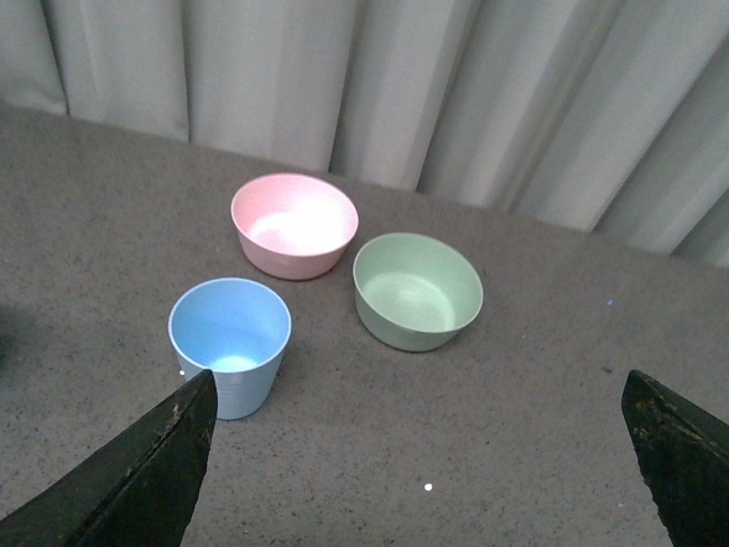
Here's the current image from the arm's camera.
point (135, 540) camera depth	2.8 in
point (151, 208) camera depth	19.6 in
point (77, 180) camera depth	19.9 in
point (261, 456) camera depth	13.5 in
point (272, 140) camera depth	22.9 in
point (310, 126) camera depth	22.3 in
